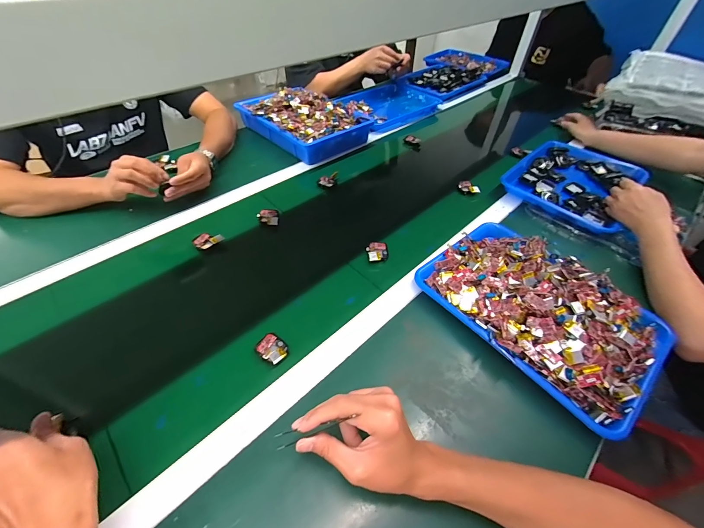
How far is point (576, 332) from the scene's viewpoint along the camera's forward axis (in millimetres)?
415

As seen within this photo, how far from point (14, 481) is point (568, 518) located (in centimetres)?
48.9

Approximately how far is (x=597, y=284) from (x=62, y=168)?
118.4 cm

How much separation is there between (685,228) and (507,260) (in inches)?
18.99

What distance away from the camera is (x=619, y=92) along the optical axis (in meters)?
0.848

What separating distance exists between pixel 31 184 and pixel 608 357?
102.8 centimetres

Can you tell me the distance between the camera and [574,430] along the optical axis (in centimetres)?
38.3

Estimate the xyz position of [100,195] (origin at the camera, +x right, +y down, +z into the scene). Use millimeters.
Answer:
(-500, -136, 617)

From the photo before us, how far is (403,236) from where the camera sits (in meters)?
0.690

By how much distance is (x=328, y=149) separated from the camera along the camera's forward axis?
81.5cm

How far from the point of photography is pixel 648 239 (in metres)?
0.562

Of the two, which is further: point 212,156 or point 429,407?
point 212,156

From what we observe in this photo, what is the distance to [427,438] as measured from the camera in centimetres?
38.6

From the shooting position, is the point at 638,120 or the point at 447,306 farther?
the point at 638,120

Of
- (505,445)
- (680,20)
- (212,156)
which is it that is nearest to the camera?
(505,445)

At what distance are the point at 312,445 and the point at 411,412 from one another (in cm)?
15.5

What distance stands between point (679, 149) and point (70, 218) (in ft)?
4.440

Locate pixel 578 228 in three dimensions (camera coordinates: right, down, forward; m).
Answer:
(0.479, -0.075, 0.654)

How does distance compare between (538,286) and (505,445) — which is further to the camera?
(538,286)

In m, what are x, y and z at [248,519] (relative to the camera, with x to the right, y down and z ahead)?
(-0.107, 0.263, 0.320)

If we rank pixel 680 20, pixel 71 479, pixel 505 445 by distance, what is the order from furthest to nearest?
pixel 680 20
pixel 505 445
pixel 71 479

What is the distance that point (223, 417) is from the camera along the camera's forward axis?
0.408 meters

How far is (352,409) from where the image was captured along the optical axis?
29.4cm
